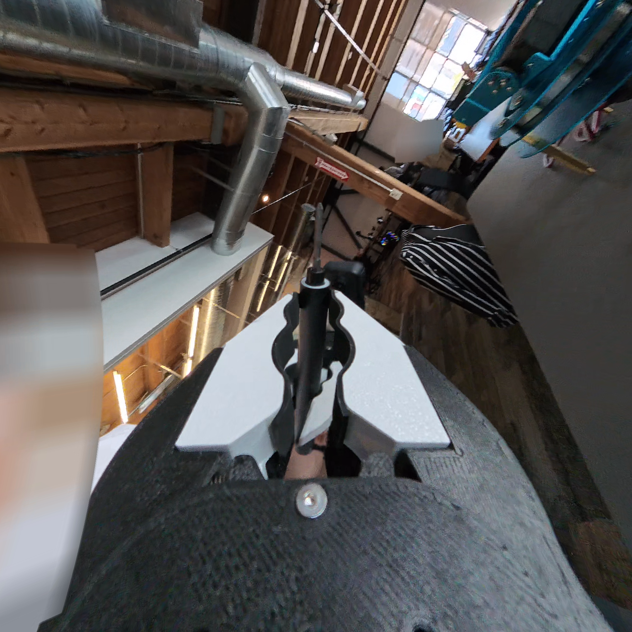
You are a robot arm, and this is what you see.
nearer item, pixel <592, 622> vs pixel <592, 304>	Pixel <592, 622>.
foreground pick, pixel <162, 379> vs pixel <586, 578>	Pixel <586, 578>.
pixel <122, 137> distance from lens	1.74 m.
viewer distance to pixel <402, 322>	4.15 m.
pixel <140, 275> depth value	2.56 m.
